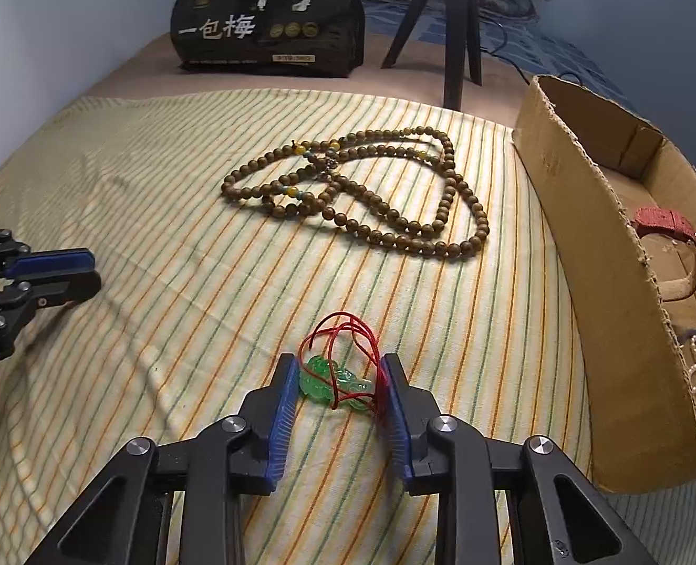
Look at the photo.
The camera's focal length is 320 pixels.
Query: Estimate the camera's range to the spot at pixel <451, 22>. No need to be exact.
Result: The spot at pixel <451, 22> sits about 0.21 m away.
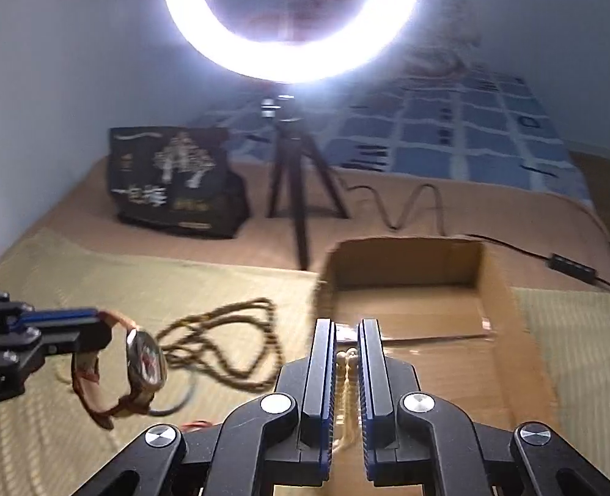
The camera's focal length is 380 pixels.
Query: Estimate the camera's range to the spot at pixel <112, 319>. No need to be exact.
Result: The spot at pixel <112, 319> sits about 0.19 m away.
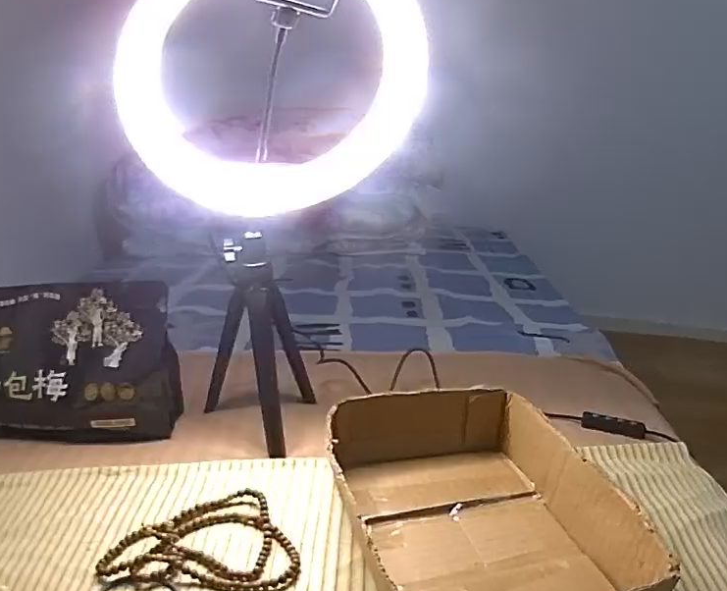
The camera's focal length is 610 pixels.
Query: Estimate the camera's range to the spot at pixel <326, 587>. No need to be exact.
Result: The spot at pixel <326, 587> sits about 0.36 m away.
